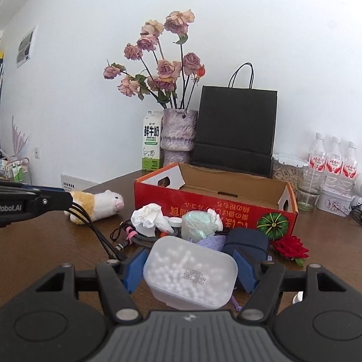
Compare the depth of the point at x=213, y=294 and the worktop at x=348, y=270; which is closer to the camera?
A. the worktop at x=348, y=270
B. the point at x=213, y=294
B.
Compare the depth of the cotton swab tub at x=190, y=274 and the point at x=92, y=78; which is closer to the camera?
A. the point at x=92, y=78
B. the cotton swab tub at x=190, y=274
B.
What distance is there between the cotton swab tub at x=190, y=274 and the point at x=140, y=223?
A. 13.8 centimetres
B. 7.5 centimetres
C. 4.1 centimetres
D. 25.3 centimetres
D.
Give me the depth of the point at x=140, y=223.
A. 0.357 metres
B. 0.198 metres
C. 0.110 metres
A.
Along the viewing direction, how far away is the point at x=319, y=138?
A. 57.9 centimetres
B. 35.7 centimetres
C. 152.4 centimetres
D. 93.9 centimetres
A.
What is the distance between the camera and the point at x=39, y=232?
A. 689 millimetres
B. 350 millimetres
B.
